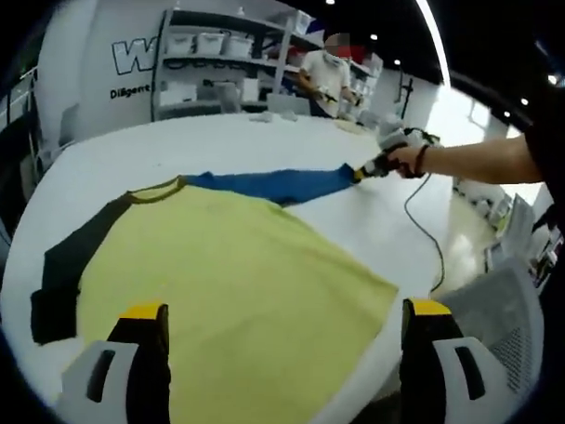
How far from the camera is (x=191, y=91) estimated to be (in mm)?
1815

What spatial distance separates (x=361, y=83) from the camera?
11.816 feet

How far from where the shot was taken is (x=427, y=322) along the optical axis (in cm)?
6.5

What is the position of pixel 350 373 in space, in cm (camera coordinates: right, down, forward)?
(6.9, 16.3, 14.1)

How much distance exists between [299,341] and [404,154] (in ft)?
1.298

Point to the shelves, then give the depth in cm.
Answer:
(216, 70), 212.1 cm

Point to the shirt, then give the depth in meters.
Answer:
(225,288), 0.204 meters

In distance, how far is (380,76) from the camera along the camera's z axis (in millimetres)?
3943

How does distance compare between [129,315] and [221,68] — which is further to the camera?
[221,68]

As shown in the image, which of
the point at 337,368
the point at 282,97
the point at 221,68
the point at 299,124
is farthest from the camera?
the point at 221,68

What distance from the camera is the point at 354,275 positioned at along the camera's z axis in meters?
0.251

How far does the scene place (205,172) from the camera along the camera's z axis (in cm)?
39.5

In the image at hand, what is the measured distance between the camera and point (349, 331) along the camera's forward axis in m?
0.183

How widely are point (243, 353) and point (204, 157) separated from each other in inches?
18.29

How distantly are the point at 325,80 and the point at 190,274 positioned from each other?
5.922 feet

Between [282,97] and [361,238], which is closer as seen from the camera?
[361,238]

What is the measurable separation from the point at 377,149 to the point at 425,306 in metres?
1.108

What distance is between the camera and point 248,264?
240 millimetres

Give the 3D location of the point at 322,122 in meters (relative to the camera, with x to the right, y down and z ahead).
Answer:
(0.297, -0.664, 1.336)

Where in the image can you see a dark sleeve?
[67,271]
